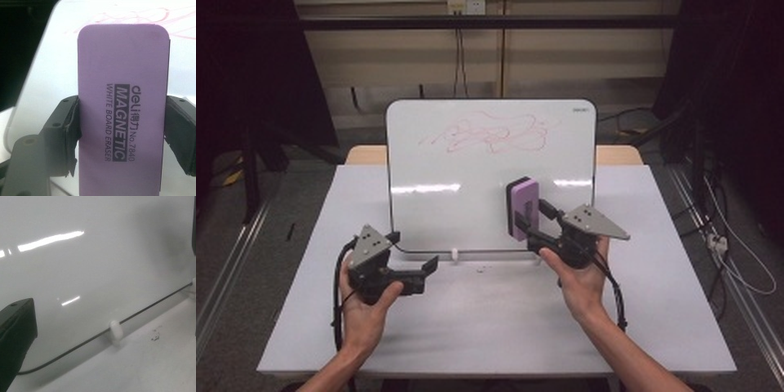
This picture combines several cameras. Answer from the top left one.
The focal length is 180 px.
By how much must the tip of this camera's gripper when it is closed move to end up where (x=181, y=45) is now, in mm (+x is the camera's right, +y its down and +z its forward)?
(74, -62, 70)

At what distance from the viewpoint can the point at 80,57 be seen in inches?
3.49

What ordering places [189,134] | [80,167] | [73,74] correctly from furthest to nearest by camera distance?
1. [73,74]
2. [80,167]
3. [189,134]

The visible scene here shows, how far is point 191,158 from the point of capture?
0.068 metres

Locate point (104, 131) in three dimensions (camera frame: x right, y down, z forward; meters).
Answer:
(0.004, 0.016, 0.088)

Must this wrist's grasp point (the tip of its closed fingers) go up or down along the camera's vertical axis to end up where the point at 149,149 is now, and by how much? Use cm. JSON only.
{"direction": "down", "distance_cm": 1.9}

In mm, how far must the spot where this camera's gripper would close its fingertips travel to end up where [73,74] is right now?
156

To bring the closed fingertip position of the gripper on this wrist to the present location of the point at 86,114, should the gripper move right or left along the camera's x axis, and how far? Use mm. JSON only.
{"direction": "left", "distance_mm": 19}

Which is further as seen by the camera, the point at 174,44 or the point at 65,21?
the point at 65,21

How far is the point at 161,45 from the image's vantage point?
3.28 inches

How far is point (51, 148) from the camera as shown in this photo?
0.069 metres

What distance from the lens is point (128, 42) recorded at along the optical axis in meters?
0.085

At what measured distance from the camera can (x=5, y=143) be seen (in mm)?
301

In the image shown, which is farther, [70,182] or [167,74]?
[70,182]

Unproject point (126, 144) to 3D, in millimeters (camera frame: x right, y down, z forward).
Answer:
(14, 23, 87)

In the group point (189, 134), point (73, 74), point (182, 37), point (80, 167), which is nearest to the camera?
point (189, 134)

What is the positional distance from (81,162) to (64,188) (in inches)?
5.55

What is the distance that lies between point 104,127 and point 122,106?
0.014m

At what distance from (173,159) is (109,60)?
0.113 metres

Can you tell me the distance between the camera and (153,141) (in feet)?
0.285

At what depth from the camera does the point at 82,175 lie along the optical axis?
0.300 feet

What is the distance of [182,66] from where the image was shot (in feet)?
0.572

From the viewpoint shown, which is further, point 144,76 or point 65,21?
point 65,21

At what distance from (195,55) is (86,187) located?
0.156 meters

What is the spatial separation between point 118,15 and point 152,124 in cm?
20.2

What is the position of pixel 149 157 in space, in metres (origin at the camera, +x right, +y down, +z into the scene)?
(0.026, 0.029, 0.087)

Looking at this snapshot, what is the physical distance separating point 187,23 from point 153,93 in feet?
0.472
